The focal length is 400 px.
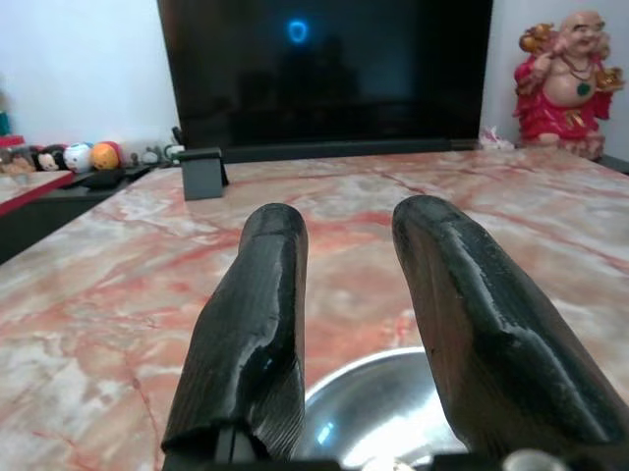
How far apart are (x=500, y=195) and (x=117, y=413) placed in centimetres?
54.3

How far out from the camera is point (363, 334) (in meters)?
0.30

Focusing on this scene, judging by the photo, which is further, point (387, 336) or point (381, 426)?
point (387, 336)

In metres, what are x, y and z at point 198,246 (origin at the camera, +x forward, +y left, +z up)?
(0.470, 0.137, -0.020)

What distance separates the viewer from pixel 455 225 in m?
0.08

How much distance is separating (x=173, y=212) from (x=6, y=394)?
1.165 ft

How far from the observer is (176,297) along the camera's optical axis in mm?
369

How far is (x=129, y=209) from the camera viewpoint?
2.063 feet

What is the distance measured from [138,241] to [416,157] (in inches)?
22.45

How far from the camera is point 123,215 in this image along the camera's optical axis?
60.0 cm

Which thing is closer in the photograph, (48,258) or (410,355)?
(410,355)

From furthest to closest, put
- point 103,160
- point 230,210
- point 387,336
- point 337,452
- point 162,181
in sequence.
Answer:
1. point 103,160
2. point 162,181
3. point 230,210
4. point 387,336
5. point 337,452

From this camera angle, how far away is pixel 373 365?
0.717 feet

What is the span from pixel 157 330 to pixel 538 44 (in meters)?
1.37

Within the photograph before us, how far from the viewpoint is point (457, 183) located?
0.64 m

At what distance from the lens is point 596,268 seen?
0.38 metres

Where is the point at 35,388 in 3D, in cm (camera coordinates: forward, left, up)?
(27.4, 19.3, -11.0)

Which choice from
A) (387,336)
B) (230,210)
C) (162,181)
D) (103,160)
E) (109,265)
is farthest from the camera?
(103,160)

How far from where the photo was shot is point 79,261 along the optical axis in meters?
0.46

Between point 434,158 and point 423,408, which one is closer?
point 423,408

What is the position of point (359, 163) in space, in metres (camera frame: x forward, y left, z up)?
(0.814, -0.093, 0.136)

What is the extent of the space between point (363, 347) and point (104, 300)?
251mm

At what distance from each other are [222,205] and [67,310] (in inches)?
11.16
